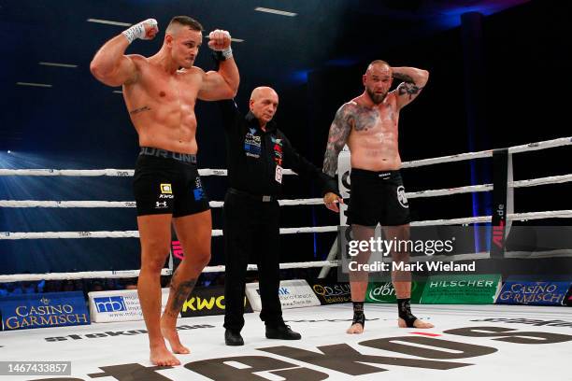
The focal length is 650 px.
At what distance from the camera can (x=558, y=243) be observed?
5.42 m

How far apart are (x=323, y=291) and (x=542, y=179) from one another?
2.02m

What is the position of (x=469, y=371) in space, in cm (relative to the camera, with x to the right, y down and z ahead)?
(66, 65, 234)

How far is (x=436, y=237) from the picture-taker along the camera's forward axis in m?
5.79

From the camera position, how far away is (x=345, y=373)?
2383 mm

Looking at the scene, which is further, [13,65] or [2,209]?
[2,209]

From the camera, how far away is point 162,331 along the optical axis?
3.10 metres

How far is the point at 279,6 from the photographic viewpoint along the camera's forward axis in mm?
8977

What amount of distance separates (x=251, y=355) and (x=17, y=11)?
7.49 meters

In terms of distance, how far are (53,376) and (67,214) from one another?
45.0 ft

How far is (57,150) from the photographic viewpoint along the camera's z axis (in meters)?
14.8

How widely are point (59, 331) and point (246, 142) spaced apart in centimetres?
185

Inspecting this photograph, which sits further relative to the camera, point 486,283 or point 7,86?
point 7,86

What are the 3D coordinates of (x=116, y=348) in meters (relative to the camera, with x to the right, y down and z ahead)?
(-0.85, 0.80, 3.26)

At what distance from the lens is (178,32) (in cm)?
298

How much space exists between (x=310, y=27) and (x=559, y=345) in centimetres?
769

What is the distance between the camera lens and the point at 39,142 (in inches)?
577

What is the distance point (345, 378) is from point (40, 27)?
855 centimetres

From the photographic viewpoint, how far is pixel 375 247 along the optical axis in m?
5.17

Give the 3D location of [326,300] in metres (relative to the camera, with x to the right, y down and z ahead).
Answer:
(0.35, 0.95, 5.60)

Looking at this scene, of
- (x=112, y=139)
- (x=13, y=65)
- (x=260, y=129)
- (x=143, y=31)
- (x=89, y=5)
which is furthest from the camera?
(x=112, y=139)

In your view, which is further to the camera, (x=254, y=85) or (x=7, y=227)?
(x=7, y=227)

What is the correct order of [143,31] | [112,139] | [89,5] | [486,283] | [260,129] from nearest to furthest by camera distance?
[143,31], [260,129], [486,283], [89,5], [112,139]
